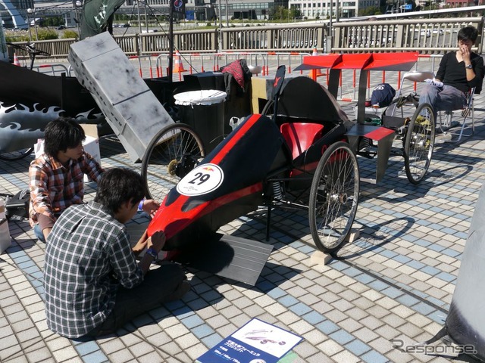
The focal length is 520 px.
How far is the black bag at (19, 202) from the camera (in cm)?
564.8
